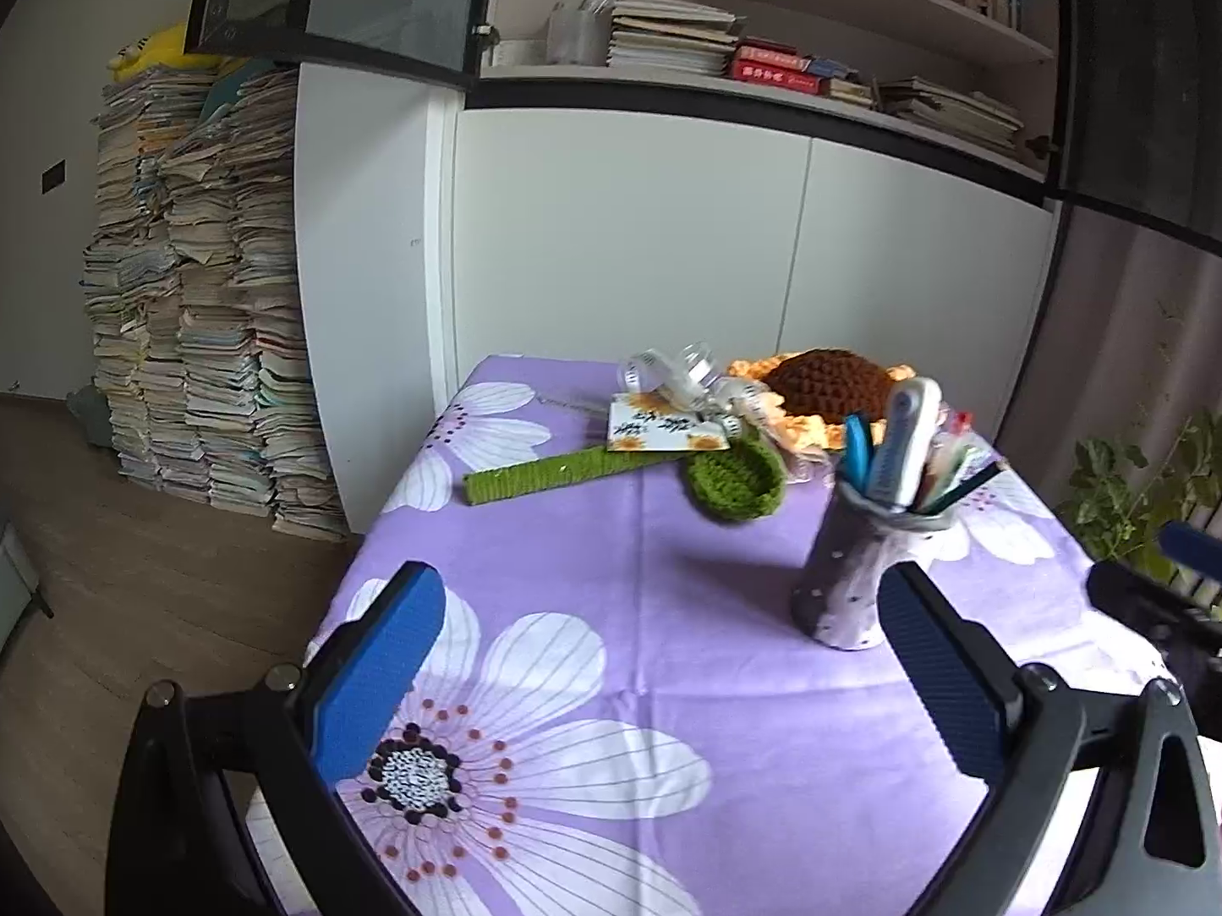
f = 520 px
the green crochet leaf near (737, 479) width across:
7.2 cm.
the card near (665, 433) distance to camera:
40.6 cm.
real distance the card near (665, 433) to the green stem near (564, 475):
8.7 cm.
